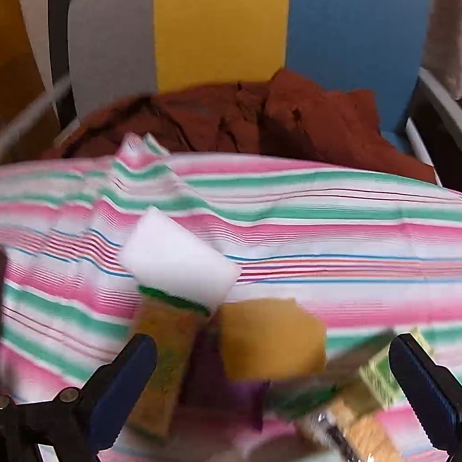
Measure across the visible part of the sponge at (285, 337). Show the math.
Physical size ≈ 6.2 cm
Edge pixels: (219, 343), (326, 334)
Size in the image = √((326 - 219)² + (343 - 334)²) = 107 px
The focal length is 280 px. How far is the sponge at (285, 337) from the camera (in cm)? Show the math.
Depth = focal length · physical size / size in the image = 280 · 6.2 / 107 = 16.2 cm
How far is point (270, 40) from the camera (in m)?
0.574
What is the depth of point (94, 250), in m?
0.226
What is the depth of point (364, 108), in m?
0.513
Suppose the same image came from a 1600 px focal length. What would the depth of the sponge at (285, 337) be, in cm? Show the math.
Depth = focal length · physical size / size in the image = 1600 · 6.2 / 107 = 92.7 cm
